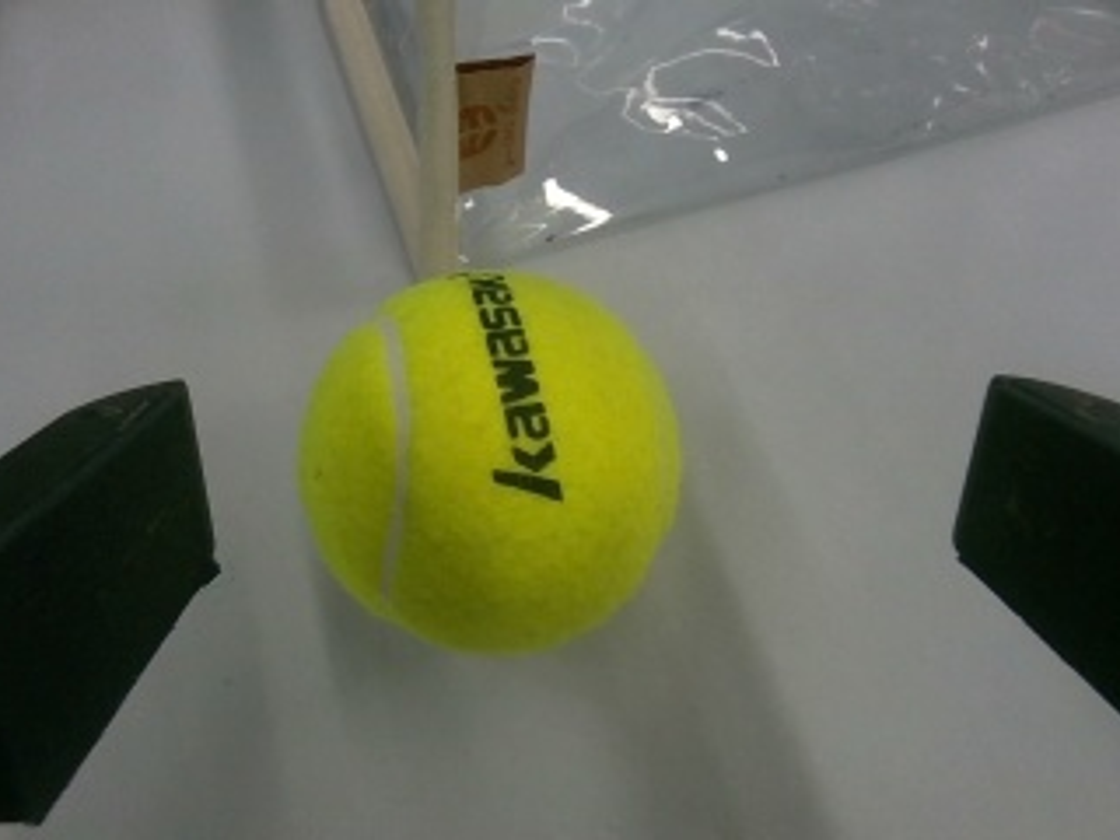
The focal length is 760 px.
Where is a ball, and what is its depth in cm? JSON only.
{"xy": [488, 460], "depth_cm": 10.5}
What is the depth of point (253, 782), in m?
0.15
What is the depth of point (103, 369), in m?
0.19
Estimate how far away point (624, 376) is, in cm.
11.7
